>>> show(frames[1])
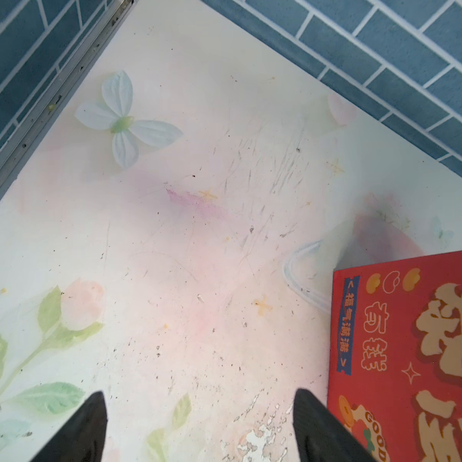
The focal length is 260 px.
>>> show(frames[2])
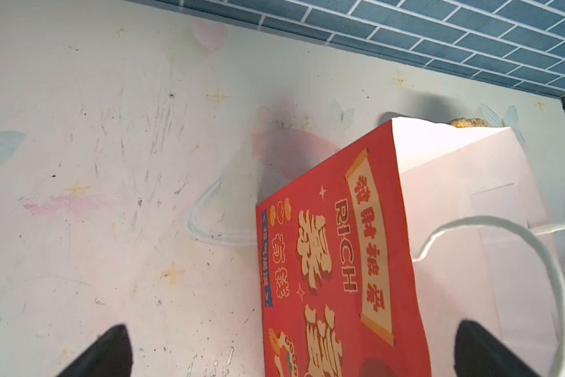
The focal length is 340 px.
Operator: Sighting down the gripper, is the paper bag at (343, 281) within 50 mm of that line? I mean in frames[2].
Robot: No.
